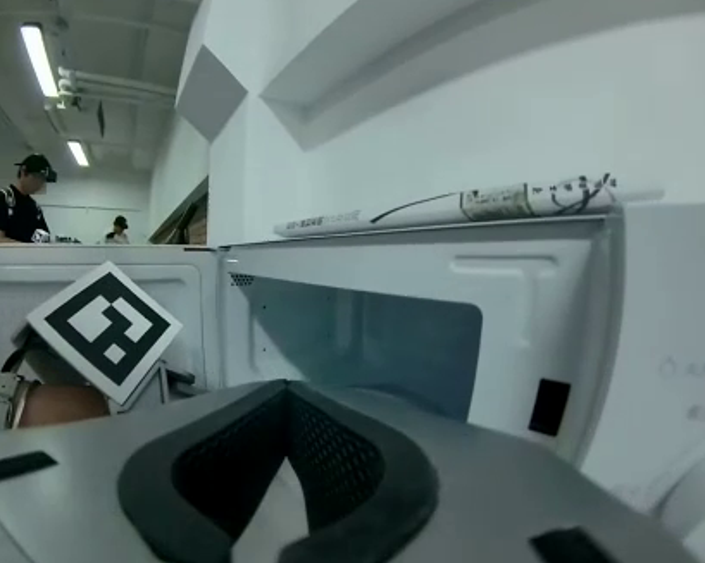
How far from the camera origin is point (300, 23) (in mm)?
457

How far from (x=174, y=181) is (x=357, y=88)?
2180 mm

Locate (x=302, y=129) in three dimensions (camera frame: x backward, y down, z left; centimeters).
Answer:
(-73.0, -47.7, 14.3)

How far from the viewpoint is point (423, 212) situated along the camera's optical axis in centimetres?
13.1

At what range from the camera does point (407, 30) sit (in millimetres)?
427

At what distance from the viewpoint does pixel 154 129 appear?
2979 mm

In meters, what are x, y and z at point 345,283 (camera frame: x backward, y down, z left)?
(-0.159, 0.001, 0.004)

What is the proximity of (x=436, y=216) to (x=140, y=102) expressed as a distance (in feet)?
12.38

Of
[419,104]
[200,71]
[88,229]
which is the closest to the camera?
[419,104]

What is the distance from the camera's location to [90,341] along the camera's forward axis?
3.53 inches

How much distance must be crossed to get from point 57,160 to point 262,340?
6.53 meters

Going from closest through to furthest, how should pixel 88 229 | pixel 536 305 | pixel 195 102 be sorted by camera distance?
pixel 536 305 < pixel 195 102 < pixel 88 229

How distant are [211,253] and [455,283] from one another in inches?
10.94

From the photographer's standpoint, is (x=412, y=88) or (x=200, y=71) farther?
(x=200, y=71)

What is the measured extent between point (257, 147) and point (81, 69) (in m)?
3.61

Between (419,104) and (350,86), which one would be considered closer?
(419,104)

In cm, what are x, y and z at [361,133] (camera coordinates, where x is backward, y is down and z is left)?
(-59.0, -36.1, -3.2)

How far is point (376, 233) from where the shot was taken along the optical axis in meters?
0.14

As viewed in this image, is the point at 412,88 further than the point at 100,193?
No

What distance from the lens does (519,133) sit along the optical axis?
362mm

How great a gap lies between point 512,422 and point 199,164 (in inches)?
67.79

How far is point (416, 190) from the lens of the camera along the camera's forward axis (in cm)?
50.9

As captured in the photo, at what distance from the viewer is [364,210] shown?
0.16 metres
